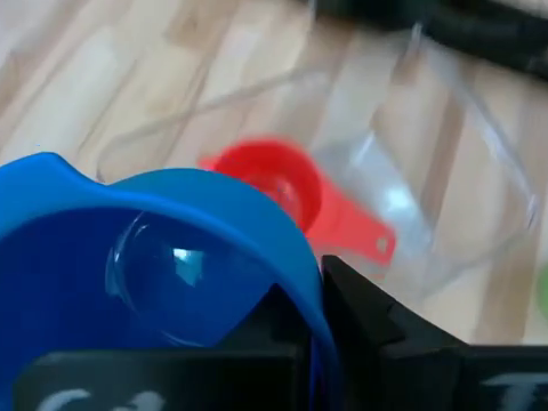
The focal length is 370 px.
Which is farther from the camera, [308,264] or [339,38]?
[339,38]

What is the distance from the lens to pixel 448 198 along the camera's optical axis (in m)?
0.328

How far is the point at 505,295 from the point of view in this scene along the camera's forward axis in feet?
0.995

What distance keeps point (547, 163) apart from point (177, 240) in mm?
371

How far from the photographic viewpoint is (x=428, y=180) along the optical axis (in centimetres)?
33.2

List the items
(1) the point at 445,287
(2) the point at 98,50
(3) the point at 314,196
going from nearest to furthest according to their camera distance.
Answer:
(3) the point at 314,196 → (1) the point at 445,287 → (2) the point at 98,50

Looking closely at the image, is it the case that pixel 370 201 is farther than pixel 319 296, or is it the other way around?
pixel 370 201

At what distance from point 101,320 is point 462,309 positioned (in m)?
0.280

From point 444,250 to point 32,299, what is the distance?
0.985 feet

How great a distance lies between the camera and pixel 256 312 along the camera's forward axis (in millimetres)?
70

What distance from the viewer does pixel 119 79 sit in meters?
0.348

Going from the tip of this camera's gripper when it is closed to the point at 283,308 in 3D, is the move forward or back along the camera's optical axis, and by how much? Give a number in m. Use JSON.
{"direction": "back", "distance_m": 0.037}

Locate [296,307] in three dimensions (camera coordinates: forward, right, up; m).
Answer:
(0.072, 0.004, -0.020)

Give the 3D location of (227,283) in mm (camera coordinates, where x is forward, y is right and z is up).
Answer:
(122, -15, -26)

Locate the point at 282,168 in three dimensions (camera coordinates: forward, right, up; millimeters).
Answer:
(288, 7, 29)

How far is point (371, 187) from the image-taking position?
0.327m

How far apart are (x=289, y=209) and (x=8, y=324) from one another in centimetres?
21.6

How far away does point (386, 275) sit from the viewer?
304 millimetres

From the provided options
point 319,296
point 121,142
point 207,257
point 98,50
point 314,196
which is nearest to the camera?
point 319,296

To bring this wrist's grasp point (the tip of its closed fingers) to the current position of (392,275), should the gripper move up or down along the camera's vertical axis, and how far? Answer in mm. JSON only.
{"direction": "down", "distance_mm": 38}

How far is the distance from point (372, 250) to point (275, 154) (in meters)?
0.100

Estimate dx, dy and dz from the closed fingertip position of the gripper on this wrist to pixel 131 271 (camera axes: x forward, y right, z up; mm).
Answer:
(16, -60, -2)

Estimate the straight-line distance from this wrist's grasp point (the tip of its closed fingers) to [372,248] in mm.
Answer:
161

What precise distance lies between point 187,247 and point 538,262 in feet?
1.061

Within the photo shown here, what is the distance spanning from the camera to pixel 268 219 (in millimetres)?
89

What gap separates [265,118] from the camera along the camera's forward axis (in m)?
0.343

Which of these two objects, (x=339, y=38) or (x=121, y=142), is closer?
(x=121, y=142)
